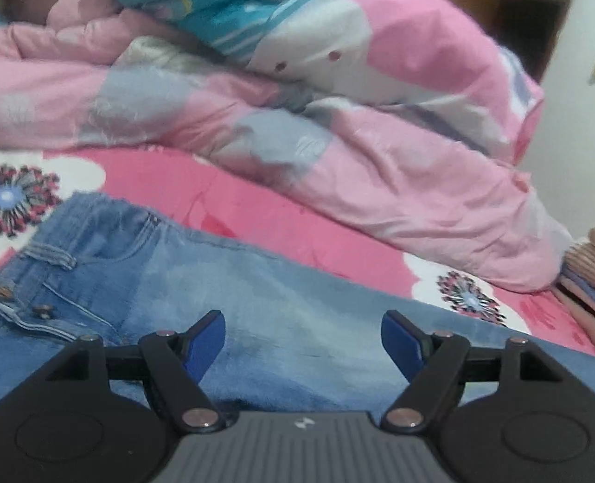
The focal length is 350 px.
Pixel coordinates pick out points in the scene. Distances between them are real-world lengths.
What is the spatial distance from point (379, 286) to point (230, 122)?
1.079 feet

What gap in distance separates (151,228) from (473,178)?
55.3 cm

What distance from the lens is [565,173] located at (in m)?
1.44

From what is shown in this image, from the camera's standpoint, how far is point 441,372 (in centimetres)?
7.6

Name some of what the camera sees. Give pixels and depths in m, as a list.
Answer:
- pink flowered bedsheet [151,178]: 0.406 m
- crumpled pink quilt [300,104]: 0.588 m

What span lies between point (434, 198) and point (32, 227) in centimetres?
58.4

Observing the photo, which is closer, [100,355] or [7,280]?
[100,355]

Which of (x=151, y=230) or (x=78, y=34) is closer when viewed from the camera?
(x=151, y=230)

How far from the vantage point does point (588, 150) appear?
129.9 centimetres

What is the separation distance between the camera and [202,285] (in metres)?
0.27

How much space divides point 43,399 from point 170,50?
642mm

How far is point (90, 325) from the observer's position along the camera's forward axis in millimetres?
189

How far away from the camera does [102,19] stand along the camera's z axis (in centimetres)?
46.7

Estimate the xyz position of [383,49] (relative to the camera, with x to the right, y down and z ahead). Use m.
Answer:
(0.155, -0.346, 0.544)

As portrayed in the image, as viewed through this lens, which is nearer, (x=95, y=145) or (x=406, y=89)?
(x=95, y=145)

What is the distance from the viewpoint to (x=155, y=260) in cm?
27.3

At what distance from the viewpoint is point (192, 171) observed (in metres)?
0.46

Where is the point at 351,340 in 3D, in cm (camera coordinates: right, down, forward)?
(4.7, 8.6, 29.0)
